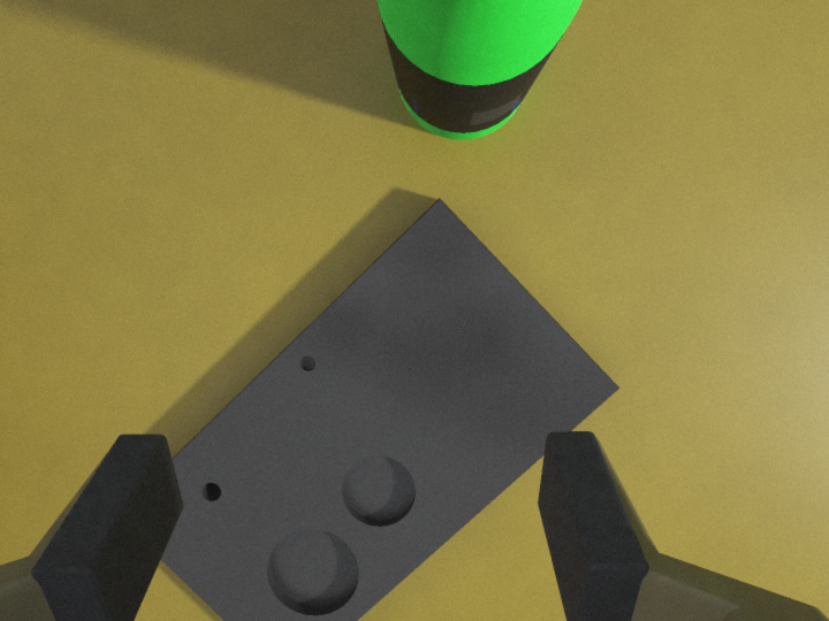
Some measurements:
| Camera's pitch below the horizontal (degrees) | 83 |
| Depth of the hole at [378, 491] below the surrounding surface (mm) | 5 |
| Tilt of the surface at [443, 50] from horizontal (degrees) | 68 |
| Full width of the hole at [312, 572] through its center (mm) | 36 |
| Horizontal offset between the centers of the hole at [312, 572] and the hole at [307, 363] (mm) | 82 |
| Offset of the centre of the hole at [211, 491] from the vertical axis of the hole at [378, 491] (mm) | 64 |
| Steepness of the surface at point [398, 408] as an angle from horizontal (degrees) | 0 |
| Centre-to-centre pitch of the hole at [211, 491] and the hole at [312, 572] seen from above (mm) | 50 |
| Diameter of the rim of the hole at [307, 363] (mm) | 6 |
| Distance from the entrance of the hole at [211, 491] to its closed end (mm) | 9 |
